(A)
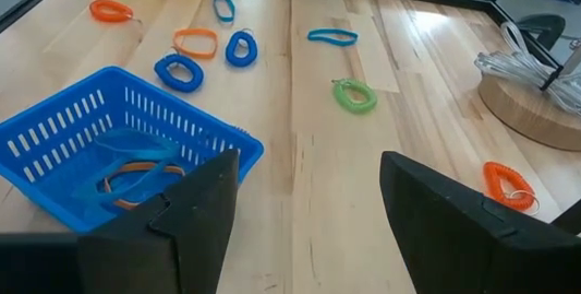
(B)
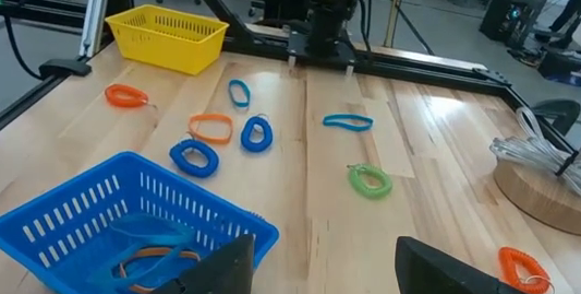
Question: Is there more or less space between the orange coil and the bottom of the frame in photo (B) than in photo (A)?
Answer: less

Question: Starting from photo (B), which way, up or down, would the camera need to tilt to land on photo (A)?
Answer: down

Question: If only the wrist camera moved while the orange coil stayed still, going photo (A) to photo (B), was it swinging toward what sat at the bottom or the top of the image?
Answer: the top

